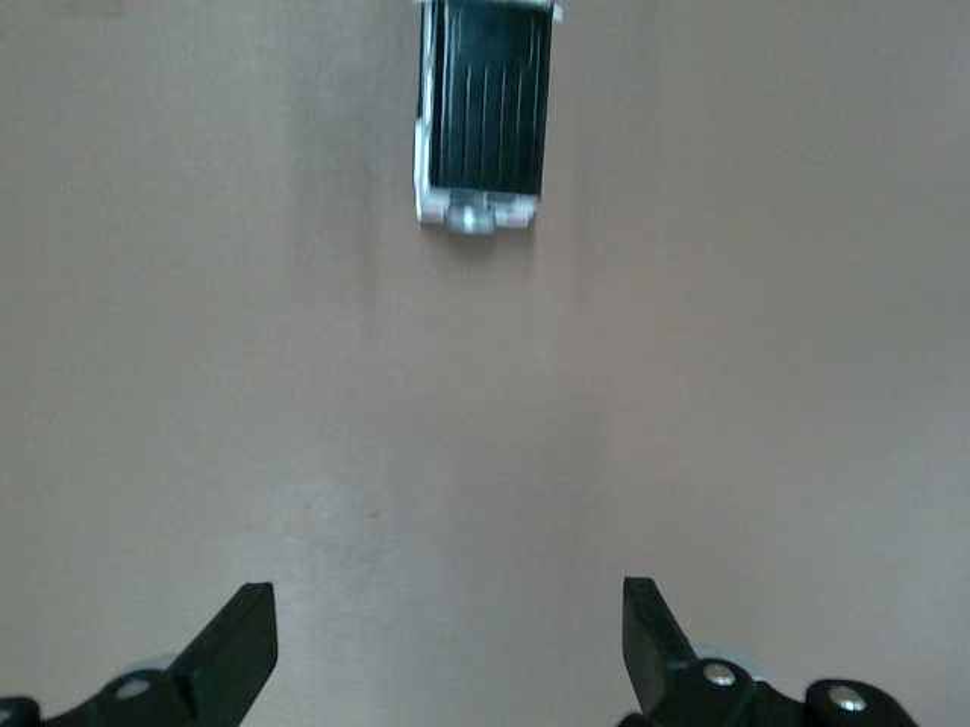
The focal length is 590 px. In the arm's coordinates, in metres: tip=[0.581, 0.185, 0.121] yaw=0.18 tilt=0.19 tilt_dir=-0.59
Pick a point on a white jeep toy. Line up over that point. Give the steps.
White jeep toy: pixel (482, 137)
Where the gripper would land: (432, 445)
Offset right in the picture: about 0.022 m
Offset up in the picture: about 0.134 m
Picture right, in the arm's axes = (cos(yaw), sin(yaw)) = (cos(0.18), sin(0.18)) = (0.984, 0.179)
Picture up, in the arm's axes = (-sin(yaw), cos(yaw)) = (-0.179, 0.984)
Move = offset right * picture right + offset up * picture up = 0.022 * (0.984, 0.179) + 0.134 * (-0.179, 0.984) = (-0.002, 0.136) m
Target = tip + move = (0.581, 0.185) + (-0.002, 0.136) = (0.579, 0.321) m
Length of the move = sqrt((-0.002)^2 + 0.136^2) = 0.136 m
Already lined up (within 0.02 m)? 0.136 >= 0.02, so no
